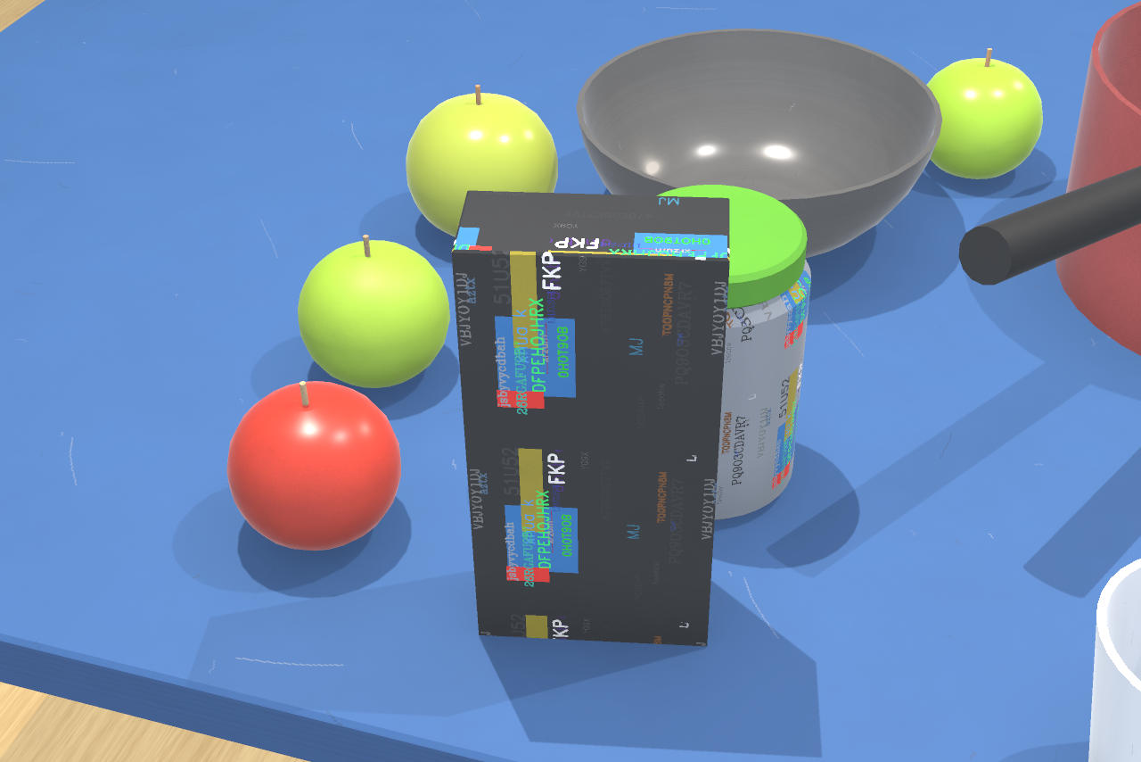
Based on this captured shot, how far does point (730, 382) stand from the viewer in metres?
0.59

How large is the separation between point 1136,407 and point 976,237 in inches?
7.59

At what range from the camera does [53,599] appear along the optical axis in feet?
2.01

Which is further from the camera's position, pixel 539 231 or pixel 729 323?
pixel 729 323

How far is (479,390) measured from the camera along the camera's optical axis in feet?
1.71

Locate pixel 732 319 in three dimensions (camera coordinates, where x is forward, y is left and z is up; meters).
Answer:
(0.578, -0.061, 0.023)

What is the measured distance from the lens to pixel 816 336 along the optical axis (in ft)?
2.45

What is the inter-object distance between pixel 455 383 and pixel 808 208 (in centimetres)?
18.4

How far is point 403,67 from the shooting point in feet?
3.23

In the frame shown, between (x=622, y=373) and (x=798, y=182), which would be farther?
(x=798, y=182)

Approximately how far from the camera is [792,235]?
1.939ft

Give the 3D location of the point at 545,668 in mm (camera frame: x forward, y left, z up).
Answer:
(582, 9, -108)

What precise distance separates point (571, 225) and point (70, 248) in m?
0.42

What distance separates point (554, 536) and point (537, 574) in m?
0.02

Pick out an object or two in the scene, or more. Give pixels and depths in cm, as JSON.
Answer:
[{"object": "bowl", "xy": [764, 124], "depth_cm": 87.1}]

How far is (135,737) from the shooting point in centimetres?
163.2

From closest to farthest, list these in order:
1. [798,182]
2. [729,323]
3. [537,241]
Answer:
[537,241]
[729,323]
[798,182]

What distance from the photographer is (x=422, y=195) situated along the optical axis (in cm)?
78.8
